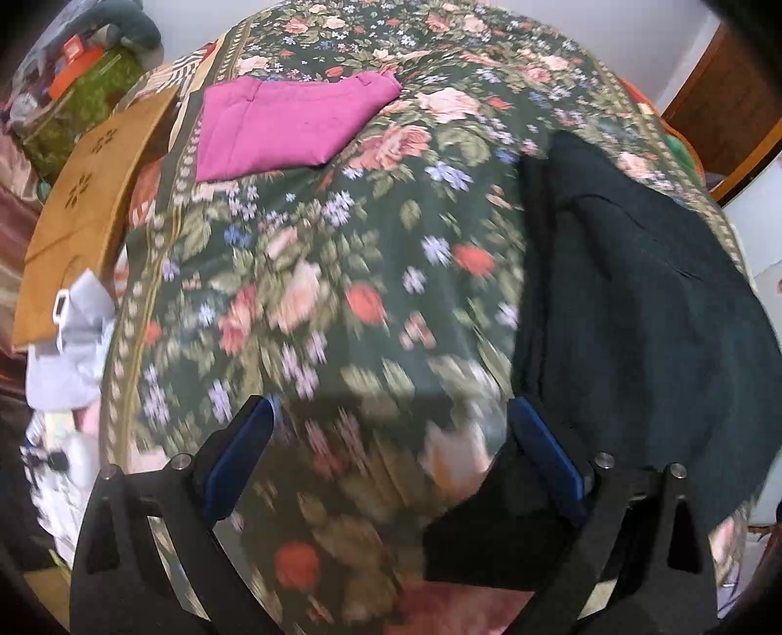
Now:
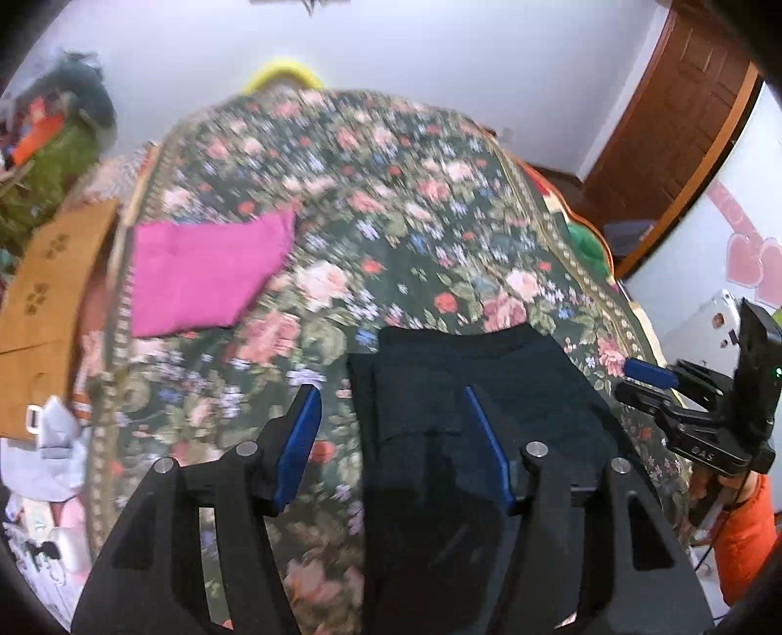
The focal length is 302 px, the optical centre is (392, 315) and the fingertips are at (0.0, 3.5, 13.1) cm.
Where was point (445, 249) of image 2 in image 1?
[563, 111]
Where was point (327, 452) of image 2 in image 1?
[479, 262]
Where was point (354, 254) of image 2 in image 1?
[478, 89]
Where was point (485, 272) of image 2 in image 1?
[603, 141]
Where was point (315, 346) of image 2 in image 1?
[453, 149]
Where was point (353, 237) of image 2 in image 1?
[472, 77]
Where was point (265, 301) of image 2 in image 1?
[379, 121]
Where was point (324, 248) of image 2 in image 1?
[443, 81]
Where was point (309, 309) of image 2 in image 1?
[439, 122]
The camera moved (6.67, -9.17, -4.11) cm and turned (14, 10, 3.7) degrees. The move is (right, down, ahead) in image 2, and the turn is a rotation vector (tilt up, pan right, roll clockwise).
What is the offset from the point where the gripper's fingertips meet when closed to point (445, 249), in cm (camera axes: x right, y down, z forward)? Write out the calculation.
Same point in image 1: (563, 111)
Lens distortion: too large to triangulate
Depth by eye ~ 35.6 cm
Right of the camera ~ 6.4 cm
Down from the camera ~ -8.0 cm
From the fingertips = (right, down, depth) - fingertips = (6.4, -8.0, 35.6) - (0.0, 3.5, 13.1) = (6.4, -11.5, 22.5) cm
Between the fingers? no
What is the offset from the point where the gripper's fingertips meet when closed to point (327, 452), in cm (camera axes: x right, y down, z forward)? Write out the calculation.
Same point in image 1: (479, 262)
Lens distortion: too large to triangulate
Depth by eye ~ 19.8 cm
Right of the camera ~ -4.7 cm
Down from the camera ~ 9.9 cm
From the fingertips = (right, down, depth) - fingertips = (-4.7, 9.9, 19.8) - (0.0, 3.5, 13.1) = (-4.7, 6.4, 6.7) cm
Between the fingers? no
